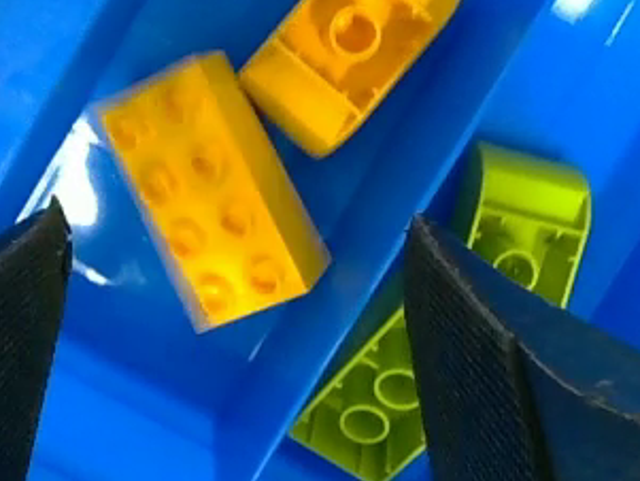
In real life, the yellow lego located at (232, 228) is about 6.3 cm long.
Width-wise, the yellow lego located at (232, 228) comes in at 3.7 cm.
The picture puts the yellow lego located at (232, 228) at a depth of 20.6 cm.
